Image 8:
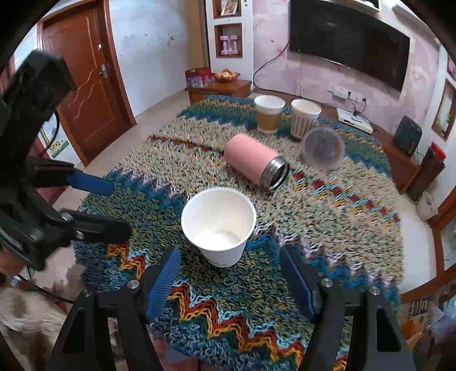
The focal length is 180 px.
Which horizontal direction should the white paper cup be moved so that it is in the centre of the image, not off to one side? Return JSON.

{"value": "left"}

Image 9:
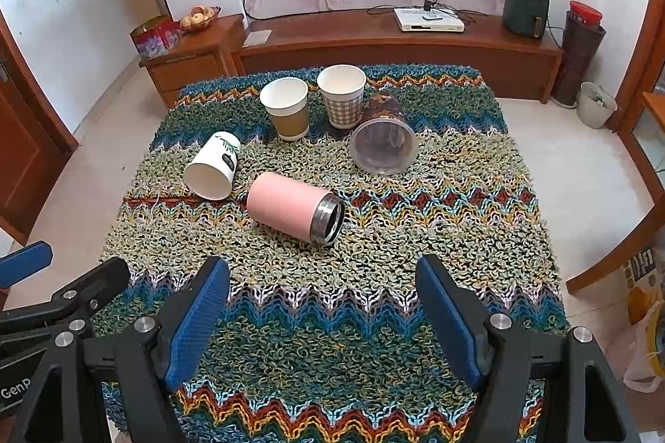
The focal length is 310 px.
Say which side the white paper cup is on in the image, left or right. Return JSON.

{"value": "left"}

